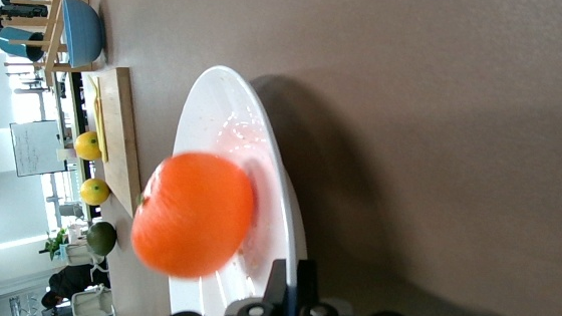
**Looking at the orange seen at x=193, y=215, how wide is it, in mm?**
~55mm

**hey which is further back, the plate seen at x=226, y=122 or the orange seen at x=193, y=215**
the plate

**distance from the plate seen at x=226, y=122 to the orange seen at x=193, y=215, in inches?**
~2.5in

